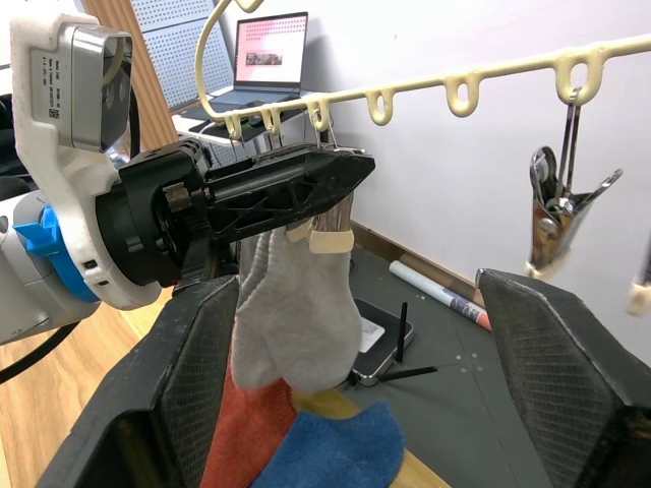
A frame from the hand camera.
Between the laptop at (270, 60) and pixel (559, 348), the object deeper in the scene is the laptop at (270, 60).
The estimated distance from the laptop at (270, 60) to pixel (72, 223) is 1201 millimetres.
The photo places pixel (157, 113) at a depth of 443 millimetres.
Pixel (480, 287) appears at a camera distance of 109 millimetres.
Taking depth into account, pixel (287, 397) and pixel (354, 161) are 236 millimetres apart.
